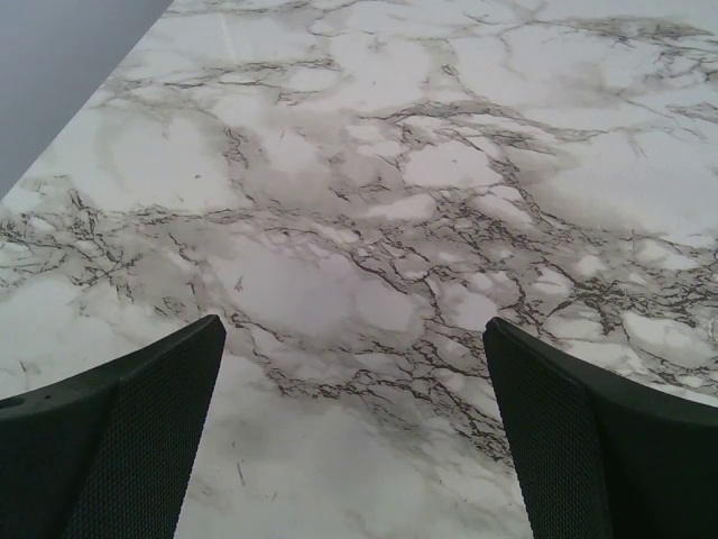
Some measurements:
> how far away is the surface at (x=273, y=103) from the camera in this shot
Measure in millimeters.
303 millimeters
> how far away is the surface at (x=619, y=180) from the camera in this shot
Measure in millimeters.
256 millimeters
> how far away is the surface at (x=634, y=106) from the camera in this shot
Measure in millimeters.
288 millimeters
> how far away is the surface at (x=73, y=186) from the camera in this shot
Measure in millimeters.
271 millimeters
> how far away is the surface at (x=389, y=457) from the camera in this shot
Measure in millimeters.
183 millimeters
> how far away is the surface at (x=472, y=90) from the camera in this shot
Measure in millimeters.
302 millimeters
